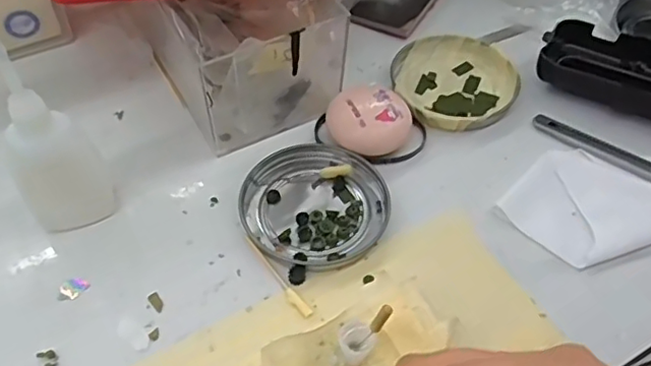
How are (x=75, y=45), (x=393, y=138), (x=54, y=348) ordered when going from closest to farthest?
1. (x=54, y=348)
2. (x=393, y=138)
3. (x=75, y=45)

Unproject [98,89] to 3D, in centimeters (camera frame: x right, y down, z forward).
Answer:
(-14.7, -6.0, 39.4)

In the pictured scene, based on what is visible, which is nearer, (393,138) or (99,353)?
(99,353)

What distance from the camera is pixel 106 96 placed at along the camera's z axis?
1.275 feet

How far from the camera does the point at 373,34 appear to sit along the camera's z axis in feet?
1.38

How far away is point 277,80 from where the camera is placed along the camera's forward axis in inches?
13.67

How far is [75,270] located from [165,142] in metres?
0.10

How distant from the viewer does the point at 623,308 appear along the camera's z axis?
0.30 meters

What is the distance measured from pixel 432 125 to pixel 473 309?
0.389 feet

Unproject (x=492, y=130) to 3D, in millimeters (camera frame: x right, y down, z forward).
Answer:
(102, -32, 373)

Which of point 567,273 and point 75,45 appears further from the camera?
point 75,45

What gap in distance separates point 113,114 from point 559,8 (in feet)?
1.04

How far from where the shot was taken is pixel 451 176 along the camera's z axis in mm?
349

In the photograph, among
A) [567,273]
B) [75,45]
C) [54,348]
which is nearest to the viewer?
[54,348]

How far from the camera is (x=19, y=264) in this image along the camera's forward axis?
311 mm

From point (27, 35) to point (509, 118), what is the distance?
314 mm

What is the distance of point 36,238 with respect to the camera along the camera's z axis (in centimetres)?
32.2

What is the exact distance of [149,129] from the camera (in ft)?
1.22

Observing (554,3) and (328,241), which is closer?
(328,241)

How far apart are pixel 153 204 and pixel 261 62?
9.9 cm

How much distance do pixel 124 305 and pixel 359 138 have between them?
6.05 inches

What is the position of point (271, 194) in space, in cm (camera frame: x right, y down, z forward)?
(-3.0, 0.7, 33.7)

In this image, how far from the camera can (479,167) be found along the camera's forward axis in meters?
0.35
